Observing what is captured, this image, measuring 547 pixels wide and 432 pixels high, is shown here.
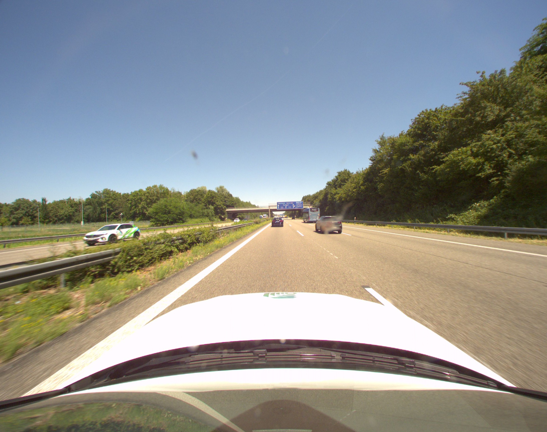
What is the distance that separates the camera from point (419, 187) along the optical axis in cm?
2538

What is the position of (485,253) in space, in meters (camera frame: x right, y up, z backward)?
(7.99, -1.45, -7.85)

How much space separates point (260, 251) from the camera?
8.90 metres

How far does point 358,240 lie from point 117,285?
11.8 metres

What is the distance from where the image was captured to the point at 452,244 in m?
10.2

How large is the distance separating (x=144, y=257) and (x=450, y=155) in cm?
2589

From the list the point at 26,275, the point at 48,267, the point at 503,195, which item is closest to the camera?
the point at 26,275

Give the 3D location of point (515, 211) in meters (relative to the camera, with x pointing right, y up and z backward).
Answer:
(16.64, 0.23, -14.30)

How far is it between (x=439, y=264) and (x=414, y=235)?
34.1ft

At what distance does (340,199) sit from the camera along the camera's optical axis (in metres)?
59.3

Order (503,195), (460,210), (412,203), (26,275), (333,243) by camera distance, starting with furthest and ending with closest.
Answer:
1. (412,203)
2. (460,210)
3. (503,195)
4. (333,243)
5. (26,275)

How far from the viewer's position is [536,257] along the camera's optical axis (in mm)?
6908

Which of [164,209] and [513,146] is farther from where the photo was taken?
[164,209]

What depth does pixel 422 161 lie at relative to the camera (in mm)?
24982

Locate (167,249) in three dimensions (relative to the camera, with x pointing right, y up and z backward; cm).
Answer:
(-415, -128, -771)

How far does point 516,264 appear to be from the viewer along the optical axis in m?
6.15

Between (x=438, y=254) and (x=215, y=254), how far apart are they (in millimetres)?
8775

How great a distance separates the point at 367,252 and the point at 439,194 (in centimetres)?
2262

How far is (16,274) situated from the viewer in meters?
3.50

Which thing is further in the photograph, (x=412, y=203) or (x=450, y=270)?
(x=412, y=203)

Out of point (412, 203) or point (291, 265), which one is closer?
point (291, 265)

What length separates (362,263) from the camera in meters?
6.54

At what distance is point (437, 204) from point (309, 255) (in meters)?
24.3
